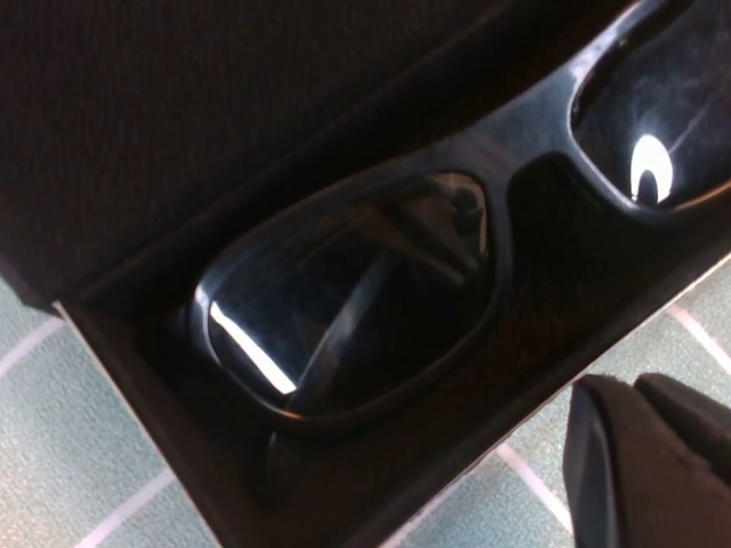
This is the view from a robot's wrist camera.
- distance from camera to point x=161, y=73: 11.4 centimetres
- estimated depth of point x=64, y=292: 11.6 centimetres
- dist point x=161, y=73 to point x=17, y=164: 2.7 centimetres
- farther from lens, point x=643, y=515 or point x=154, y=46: point x=154, y=46
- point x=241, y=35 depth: 11.5 centimetres
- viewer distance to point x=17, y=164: 11.2 centimetres
